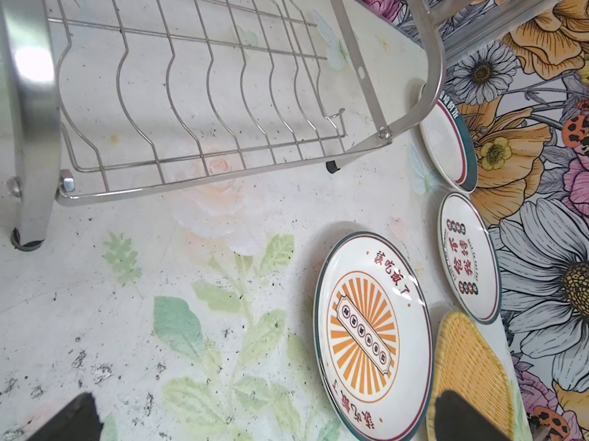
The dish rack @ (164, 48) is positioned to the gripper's left.
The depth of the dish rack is 300 mm.
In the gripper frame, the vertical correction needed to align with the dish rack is 78 mm up.
